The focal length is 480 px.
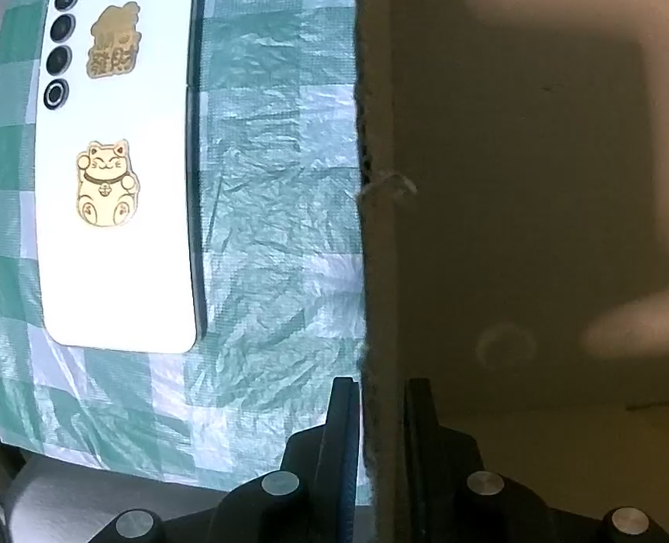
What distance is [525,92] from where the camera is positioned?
146 millimetres

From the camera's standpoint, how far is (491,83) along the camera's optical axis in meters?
0.147

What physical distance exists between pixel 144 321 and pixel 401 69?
0.427 feet

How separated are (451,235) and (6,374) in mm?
213

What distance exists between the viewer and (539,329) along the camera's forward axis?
0.516 feet

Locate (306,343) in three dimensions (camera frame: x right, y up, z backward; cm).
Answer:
(-1.0, -2.6, -17.0)

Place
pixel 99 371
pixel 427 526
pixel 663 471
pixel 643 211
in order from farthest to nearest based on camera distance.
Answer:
1. pixel 99 371
2. pixel 643 211
3. pixel 663 471
4. pixel 427 526

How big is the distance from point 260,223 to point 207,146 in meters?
0.035

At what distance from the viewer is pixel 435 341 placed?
16.2 centimetres

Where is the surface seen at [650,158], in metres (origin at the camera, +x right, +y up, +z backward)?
(0.115, 0.042, -0.144)

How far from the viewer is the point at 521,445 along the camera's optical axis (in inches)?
5.40

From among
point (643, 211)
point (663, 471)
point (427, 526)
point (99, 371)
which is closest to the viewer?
point (427, 526)

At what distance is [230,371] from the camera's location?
0.572 feet

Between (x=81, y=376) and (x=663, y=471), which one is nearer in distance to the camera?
(x=663, y=471)

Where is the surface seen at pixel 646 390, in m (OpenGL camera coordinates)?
(0.123, -0.048, -0.155)

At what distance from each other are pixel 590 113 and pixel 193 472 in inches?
8.27

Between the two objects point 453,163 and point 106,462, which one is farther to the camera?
point 106,462

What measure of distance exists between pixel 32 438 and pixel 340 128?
0.674ft

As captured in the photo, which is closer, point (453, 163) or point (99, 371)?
point (453, 163)

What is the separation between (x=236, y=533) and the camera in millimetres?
66

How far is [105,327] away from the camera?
6.85 inches

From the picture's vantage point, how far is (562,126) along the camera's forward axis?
14.6cm

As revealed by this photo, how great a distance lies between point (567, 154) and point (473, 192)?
37mm
